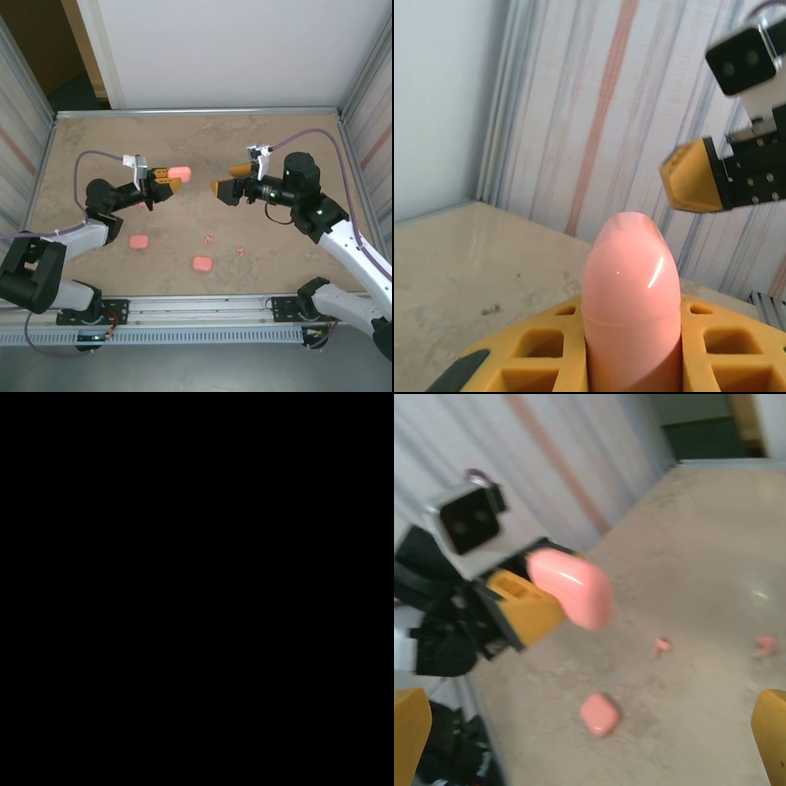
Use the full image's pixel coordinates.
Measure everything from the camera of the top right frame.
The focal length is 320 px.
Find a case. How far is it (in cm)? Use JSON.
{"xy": [630, 286], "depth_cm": 6.1}
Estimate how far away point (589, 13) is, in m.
0.72
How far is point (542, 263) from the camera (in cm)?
61.2
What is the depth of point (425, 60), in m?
0.63
